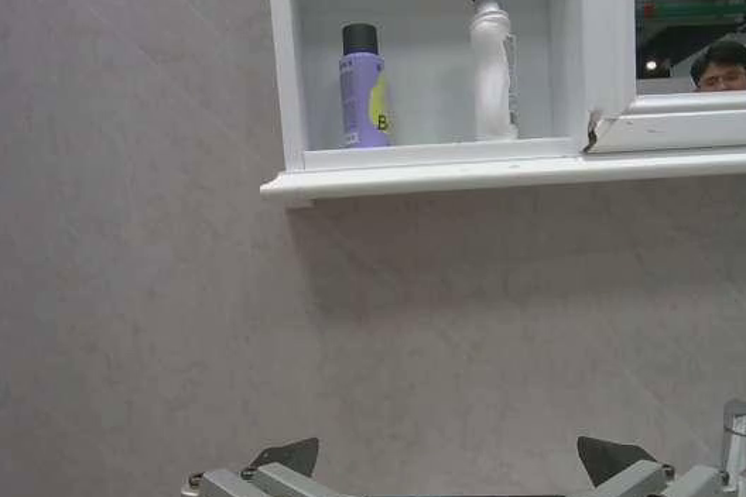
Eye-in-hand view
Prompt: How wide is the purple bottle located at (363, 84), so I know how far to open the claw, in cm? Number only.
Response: 4.3

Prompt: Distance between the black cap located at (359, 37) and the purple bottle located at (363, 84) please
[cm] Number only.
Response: 4.5

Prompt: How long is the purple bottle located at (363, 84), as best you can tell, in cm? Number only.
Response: 11.5

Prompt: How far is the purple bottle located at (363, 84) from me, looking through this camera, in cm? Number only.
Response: 51.6

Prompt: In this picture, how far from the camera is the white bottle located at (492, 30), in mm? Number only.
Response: 505

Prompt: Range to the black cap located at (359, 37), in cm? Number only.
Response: 51.6

